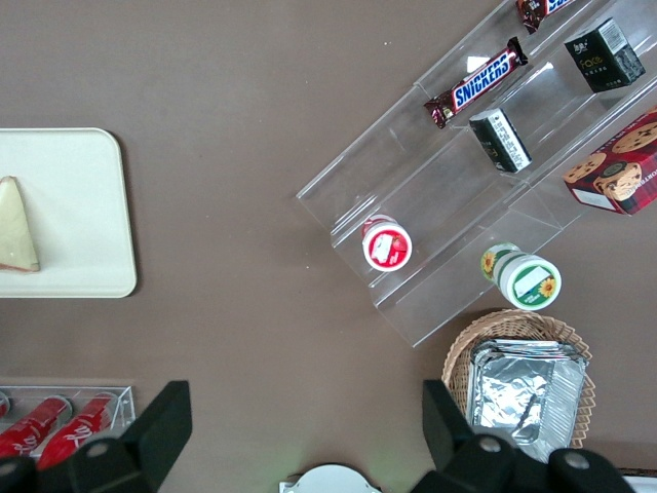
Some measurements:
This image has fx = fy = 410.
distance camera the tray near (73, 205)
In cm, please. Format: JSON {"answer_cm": 61.6}
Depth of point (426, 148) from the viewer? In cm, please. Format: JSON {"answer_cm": 57.7}
